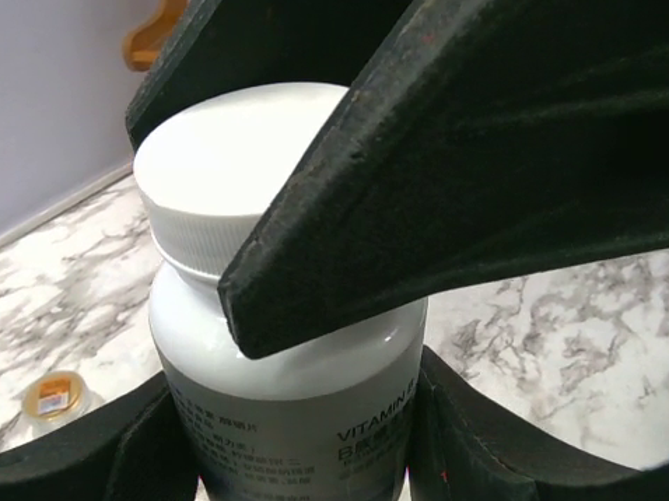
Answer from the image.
| sensor-to-spot at pixel (577, 407) distance (centimetres) | 42 |
| the spot at pixel (56, 368) z-depth (centimetres) | 48 |
| measured distance the spot at pixel (205, 463) to the spot at pixel (577, 407) (centimetres) | 39 |
| range the spot at pixel (282, 284) to the spot at pixel (56, 368) (centimetres) | 49 |
| the spot at pixel (445, 311)-the spot at pixel (42, 39) closer to camera | spot at pixel (445, 311) |
| the spot at pixel (605, 185) depth (centimetres) | 8 |
| dist the spot at pixel (42, 39) to the spot at pixel (605, 185) (centimetres) | 69 |
| further back: the spot at pixel (282, 284) or the spot at pixel (205, 463) | spot at pixel (205, 463) |
